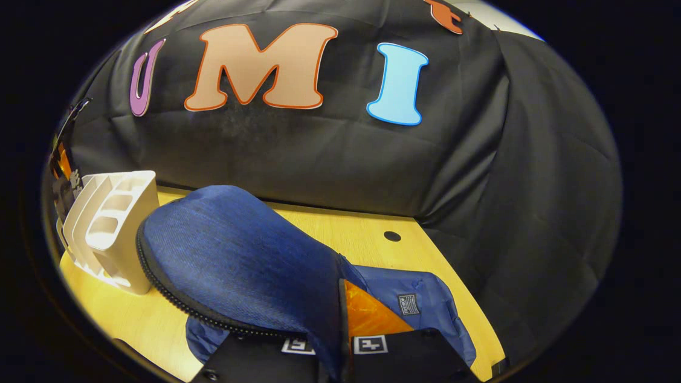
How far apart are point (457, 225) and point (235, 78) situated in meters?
0.947

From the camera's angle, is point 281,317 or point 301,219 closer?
point 281,317

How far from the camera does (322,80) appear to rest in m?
0.413

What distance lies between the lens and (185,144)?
0.419 metres

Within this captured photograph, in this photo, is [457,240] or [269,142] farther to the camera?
[457,240]

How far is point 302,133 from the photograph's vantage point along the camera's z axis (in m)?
0.471

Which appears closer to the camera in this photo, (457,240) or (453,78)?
(453,78)

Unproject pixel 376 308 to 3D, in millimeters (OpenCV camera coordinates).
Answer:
(22, 79, 97)

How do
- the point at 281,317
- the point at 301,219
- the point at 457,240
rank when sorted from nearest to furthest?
the point at 281,317 → the point at 301,219 → the point at 457,240

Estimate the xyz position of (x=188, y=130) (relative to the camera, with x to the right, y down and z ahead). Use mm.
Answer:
(-416, -201, 395)

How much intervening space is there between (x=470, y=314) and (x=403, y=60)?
27.95 inches

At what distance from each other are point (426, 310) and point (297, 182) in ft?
1.503

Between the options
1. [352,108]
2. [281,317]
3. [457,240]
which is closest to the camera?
[281,317]

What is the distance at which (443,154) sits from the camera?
0.567 m

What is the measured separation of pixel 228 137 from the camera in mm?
439

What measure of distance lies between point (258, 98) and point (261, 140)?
0.418 ft

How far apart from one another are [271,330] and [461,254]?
0.966 metres

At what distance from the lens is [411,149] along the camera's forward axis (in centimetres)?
53.6

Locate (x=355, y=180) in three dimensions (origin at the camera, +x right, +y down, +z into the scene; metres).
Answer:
(0.043, -0.036, 0.547)

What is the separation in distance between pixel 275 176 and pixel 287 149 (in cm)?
9.3

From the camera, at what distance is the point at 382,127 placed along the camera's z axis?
494mm

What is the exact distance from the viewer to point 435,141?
1.776 feet

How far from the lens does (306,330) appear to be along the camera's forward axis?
0.223 ft
